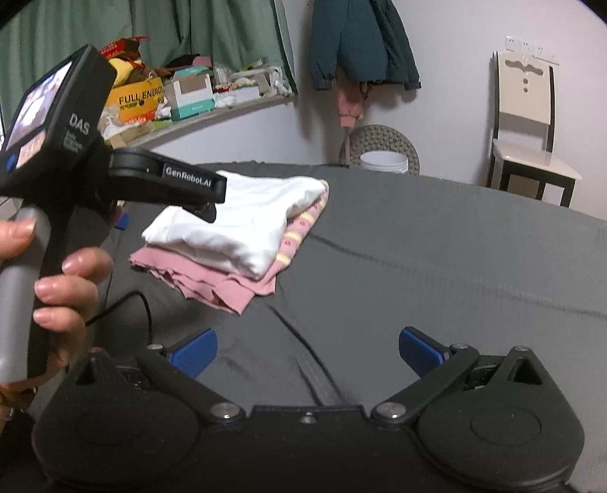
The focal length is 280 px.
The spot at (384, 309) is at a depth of 0.278 metres.
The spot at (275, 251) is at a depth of 0.325 metres.
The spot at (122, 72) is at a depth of 0.730 metres.
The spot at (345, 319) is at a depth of 0.274 metres.
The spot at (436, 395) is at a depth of 0.062 metres.
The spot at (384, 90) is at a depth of 1.340 metres.
